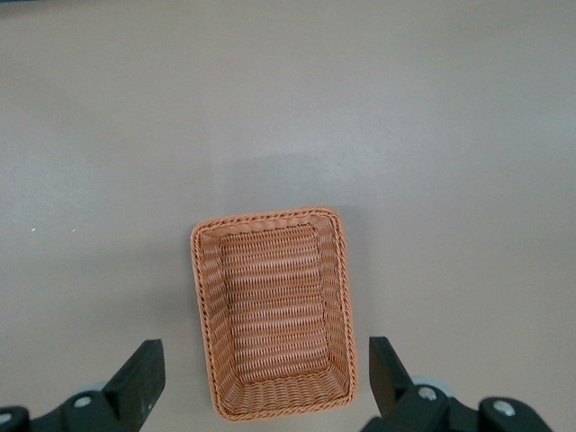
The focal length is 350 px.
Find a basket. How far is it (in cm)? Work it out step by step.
Position in the image: (271, 276)
Edges: (263, 213), (289, 414)
Size in the image = sqrt((289 - 263)^2 + (414 - 213)^2) = 203 px
True size ≈ 33.3 cm
Distance from the camera = focal length * true size / size in the image = 350 * 33.3 / 203 = 57.4 cm
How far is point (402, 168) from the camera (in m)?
0.611
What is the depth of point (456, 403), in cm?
10.5
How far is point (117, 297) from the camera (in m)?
0.612
